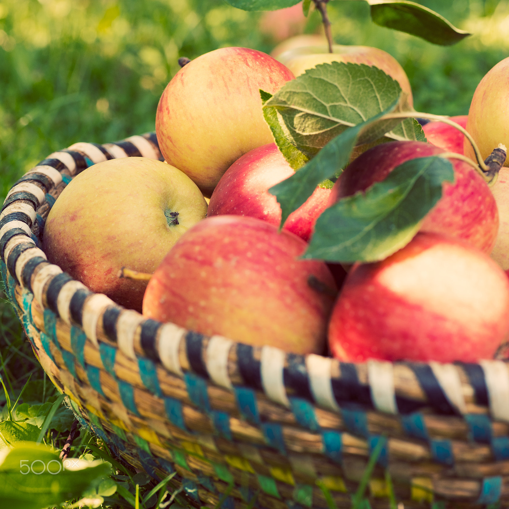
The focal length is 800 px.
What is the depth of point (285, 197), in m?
0.303
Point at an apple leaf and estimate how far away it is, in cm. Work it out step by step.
Pixel: (380, 213)
Opposite edges: (304, 257), (451, 166)
Span in the image = √((451 − 304)² + (257 − 166)²) = 173 px
Real span ≈ 6.3 cm
Depth = focal length × real span ÷ span in the image = 800 × 6.3 ÷ 173 = 29.1 cm
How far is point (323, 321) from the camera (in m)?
0.318
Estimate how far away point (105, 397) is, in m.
0.315
